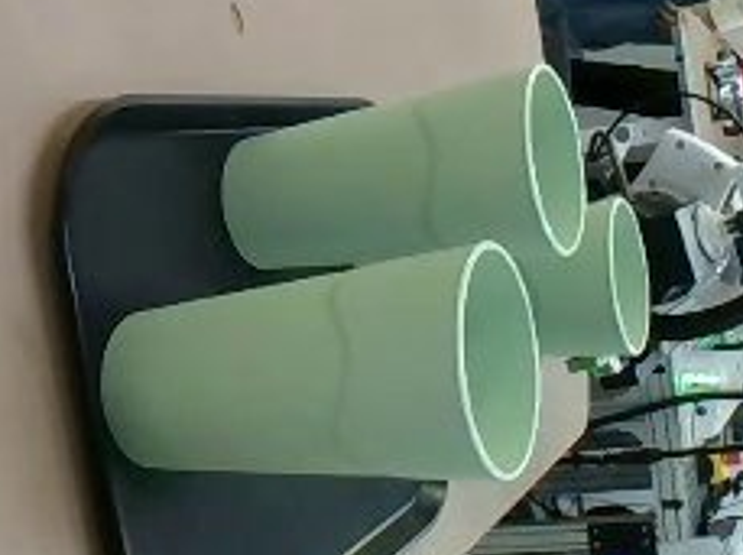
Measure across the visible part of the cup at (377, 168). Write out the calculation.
Actual span ≈ 16.2 cm
Endpoints: (223, 178), (579, 157)
Apparent span = √((579 - 223)² + (178 - 157)²) = 357 px
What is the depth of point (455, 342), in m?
0.38
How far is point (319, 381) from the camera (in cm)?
39.4
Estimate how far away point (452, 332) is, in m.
0.38
